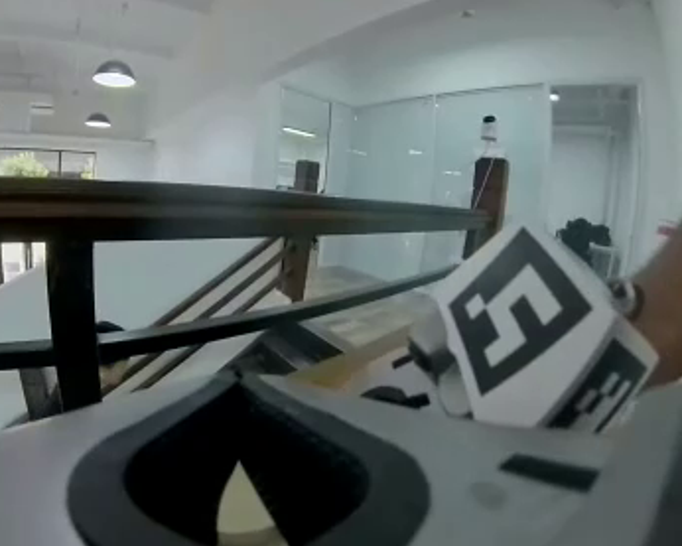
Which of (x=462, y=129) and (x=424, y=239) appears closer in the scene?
(x=462, y=129)

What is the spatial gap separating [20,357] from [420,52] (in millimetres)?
4232

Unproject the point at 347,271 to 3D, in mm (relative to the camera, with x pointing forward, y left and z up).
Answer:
(4288, -98, 26)

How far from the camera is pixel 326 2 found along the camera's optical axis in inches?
70.16

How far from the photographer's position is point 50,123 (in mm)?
3040

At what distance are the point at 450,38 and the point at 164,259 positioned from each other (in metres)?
3.751

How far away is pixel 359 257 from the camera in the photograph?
4.304 meters

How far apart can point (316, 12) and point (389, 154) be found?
85.21 inches

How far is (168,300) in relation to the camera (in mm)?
1777

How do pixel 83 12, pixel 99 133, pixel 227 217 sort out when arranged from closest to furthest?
pixel 227 217
pixel 83 12
pixel 99 133

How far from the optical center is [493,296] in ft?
0.461

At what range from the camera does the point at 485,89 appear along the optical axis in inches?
116.03

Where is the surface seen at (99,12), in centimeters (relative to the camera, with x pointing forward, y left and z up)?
(200.5, 275.1, 331.7)

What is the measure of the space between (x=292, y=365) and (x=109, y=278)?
1.438m

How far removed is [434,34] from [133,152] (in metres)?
4.956

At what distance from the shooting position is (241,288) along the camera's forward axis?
7.136 ft

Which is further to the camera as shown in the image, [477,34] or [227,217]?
[477,34]

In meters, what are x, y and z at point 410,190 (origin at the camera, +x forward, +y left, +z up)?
(3.724, -0.884, 0.984)

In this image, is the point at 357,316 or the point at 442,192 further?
the point at 442,192

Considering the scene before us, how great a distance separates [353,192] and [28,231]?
423.3 centimetres

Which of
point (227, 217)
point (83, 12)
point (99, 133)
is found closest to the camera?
point (227, 217)

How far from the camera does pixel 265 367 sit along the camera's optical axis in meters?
2.382

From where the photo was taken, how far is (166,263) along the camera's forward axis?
1736 mm
